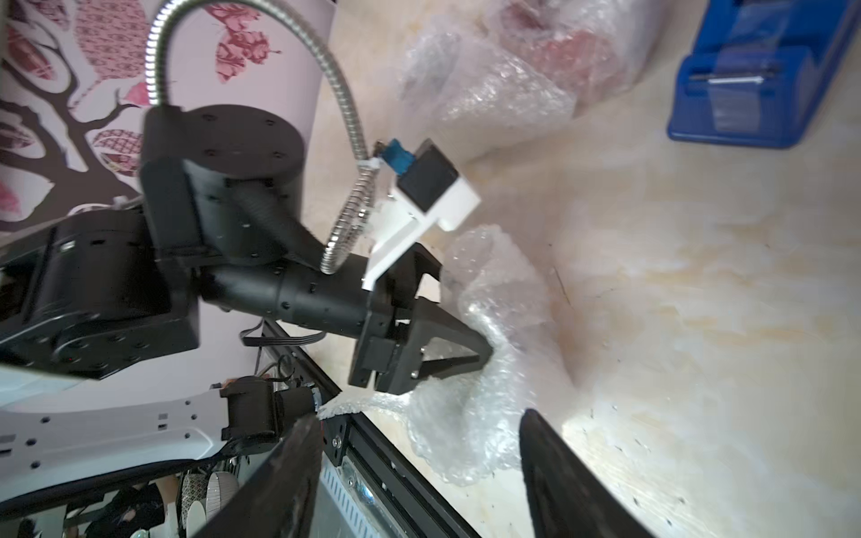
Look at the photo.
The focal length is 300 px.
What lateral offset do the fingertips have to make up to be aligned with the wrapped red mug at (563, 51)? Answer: 9.0cm to the right
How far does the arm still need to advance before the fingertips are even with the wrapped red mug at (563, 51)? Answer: About 16.7cm
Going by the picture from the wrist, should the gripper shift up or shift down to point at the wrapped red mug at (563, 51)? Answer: Up
